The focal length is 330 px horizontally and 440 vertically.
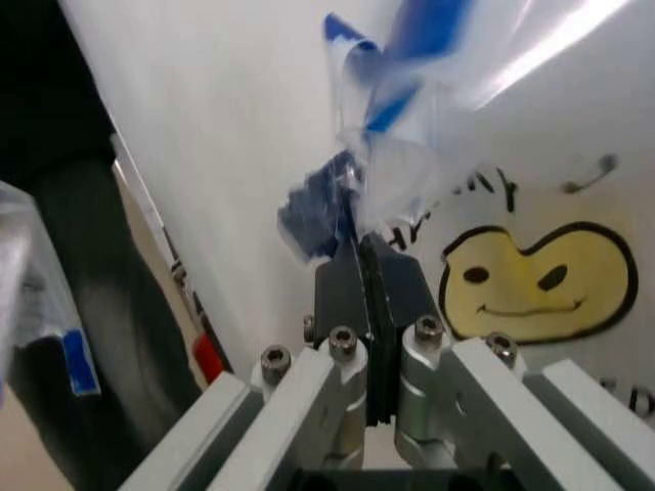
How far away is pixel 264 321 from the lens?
0.64 metres

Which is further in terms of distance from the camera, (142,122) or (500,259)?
(142,122)

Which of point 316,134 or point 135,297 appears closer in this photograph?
point 316,134

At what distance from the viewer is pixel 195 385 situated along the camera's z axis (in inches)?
32.17

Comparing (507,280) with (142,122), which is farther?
(142,122)

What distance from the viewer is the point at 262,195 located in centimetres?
50.6

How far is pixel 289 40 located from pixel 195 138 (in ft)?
0.90

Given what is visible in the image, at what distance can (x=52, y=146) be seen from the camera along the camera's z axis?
0.66 meters

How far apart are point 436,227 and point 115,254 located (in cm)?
68.5

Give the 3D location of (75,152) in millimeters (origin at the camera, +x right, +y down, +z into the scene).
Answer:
(-522, -153, 688)

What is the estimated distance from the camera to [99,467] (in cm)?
75.4

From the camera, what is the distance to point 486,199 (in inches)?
9.45

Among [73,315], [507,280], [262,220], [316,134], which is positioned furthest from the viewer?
[73,315]

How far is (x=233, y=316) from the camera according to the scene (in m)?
0.73

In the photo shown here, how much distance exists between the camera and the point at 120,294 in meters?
0.70

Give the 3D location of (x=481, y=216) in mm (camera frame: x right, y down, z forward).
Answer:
(119, -19, 247)

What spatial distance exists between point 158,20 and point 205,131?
14.7 centimetres

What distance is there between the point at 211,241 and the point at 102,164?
0.30m

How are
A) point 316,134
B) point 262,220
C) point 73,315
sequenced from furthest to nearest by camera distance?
point 73,315
point 262,220
point 316,134

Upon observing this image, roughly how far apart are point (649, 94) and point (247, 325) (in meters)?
0.65

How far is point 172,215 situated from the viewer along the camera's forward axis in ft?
2.50

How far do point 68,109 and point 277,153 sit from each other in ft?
1.83

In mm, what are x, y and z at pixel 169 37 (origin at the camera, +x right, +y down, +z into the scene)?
(-245, -254, 521)
